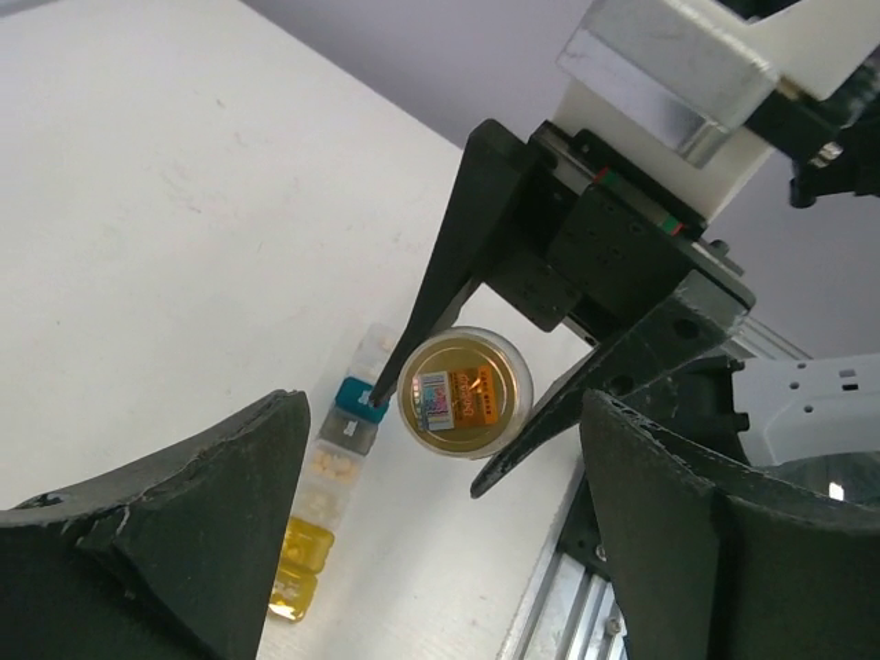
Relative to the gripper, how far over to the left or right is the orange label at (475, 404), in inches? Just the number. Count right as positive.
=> 0.4
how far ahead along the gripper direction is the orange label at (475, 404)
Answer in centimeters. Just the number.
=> 1.0
